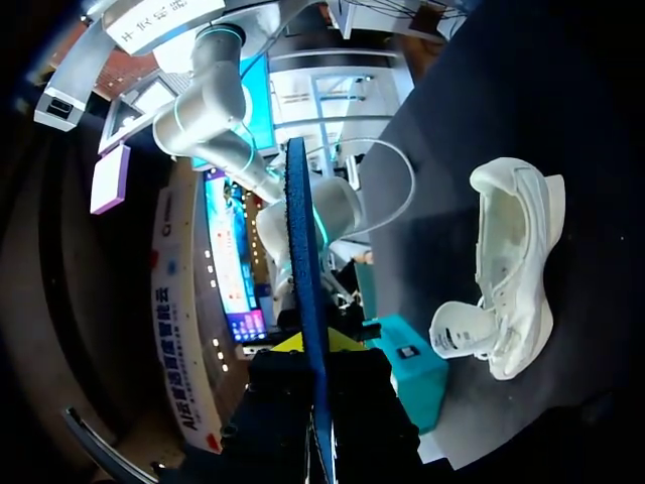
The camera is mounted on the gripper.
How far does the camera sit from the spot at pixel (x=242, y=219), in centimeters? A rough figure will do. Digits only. 645
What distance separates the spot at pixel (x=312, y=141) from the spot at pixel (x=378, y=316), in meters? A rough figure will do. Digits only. 3.54
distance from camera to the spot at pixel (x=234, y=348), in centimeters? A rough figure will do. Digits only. 670
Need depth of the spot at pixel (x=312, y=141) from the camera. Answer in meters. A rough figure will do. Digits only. 3.65
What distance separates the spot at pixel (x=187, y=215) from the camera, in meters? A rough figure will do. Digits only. 4.99
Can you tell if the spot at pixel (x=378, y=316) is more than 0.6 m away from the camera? Yes.
